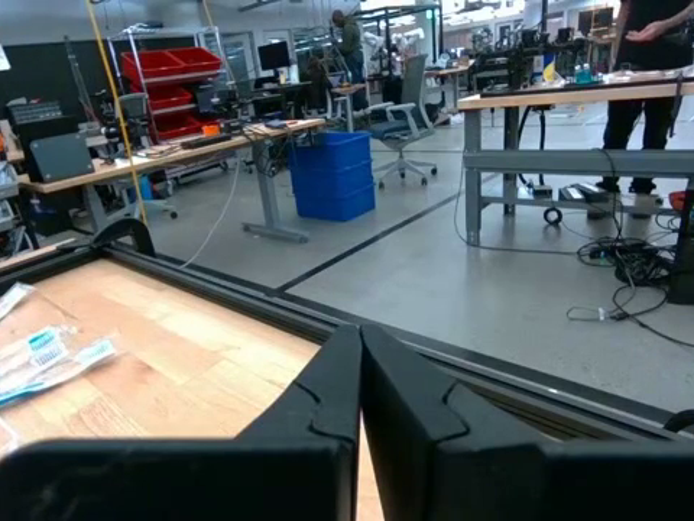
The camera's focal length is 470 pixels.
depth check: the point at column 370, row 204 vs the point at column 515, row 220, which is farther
point at column 370, row 204
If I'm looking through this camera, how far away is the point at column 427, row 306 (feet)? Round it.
7
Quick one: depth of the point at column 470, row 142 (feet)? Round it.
8
